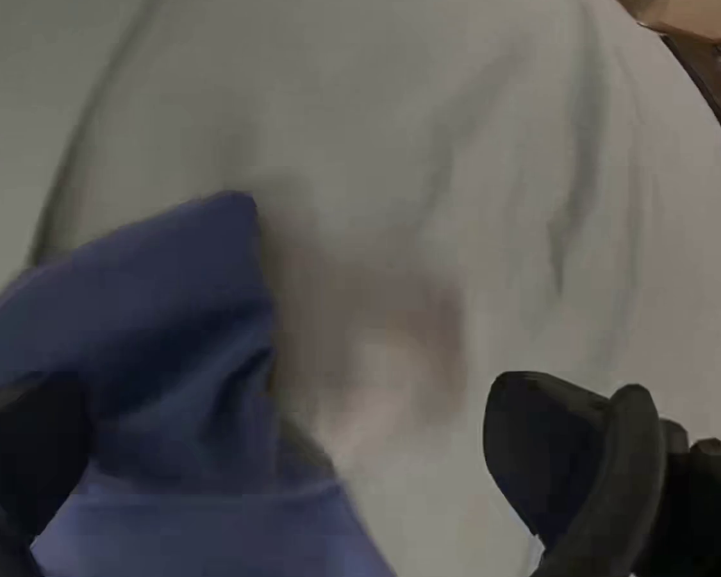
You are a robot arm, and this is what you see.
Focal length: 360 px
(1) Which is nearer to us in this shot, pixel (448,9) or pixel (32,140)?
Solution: pixel (32,140)
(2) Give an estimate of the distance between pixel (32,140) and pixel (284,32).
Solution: about 131mm
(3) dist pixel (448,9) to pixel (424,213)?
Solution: about 115mm
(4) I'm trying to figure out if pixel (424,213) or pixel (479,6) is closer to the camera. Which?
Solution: pixel (424,213)
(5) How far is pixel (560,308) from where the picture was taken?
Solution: about 122mm
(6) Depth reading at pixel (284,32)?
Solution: about 130mm
